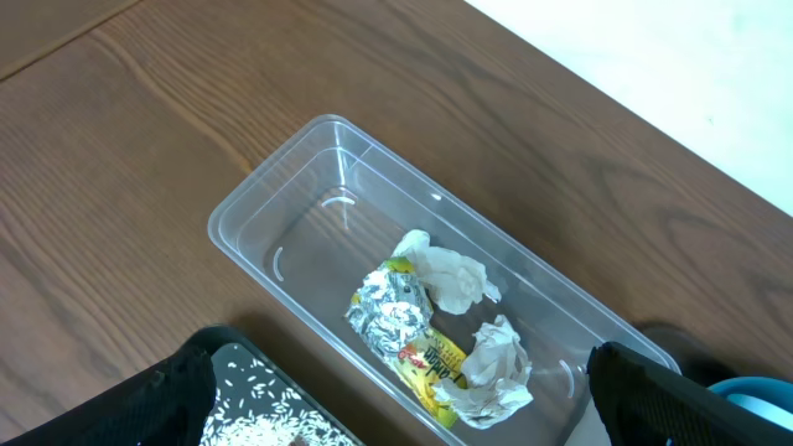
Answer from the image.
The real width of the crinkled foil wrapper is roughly 2.6 inches.
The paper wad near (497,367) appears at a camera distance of 12.5 inches.
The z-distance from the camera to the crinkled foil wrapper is 12.4 inches.
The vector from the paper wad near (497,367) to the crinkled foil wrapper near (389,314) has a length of 3.8 inches.
